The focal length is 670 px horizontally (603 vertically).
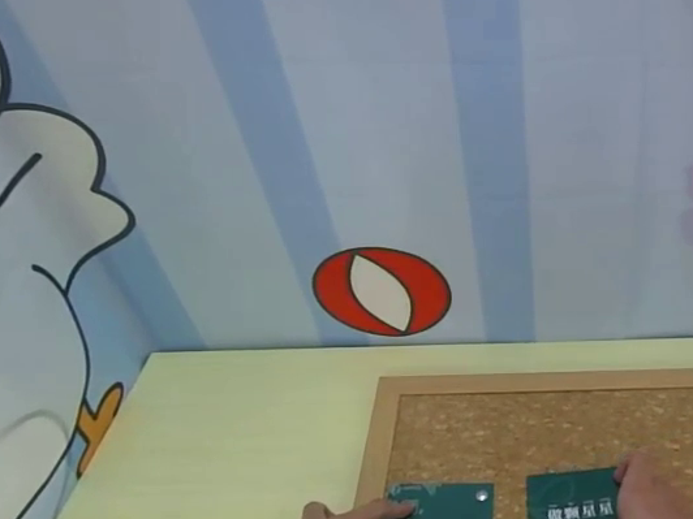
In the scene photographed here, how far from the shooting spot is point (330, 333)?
2.536 ft

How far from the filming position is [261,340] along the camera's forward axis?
79.5 cm

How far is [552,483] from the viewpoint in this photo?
0.555 meters

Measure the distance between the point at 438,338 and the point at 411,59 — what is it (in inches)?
13.86

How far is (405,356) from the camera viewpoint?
743mm

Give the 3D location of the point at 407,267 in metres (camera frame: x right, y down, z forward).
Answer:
(0.061, 0.009, 0.676)

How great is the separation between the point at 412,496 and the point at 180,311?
33.8cm

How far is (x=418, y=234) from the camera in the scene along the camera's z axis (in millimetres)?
640

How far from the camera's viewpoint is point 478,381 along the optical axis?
2.195 ft

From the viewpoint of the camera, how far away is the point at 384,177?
0.603 metres

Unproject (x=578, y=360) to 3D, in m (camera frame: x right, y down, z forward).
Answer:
(0.236, 0.116, 0.662)

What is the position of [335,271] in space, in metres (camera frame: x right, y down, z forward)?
(-0.009, 0.013, 0.696)

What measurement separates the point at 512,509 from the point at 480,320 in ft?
0.734

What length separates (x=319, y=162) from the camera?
60.5cm

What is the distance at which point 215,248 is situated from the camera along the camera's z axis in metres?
0.700
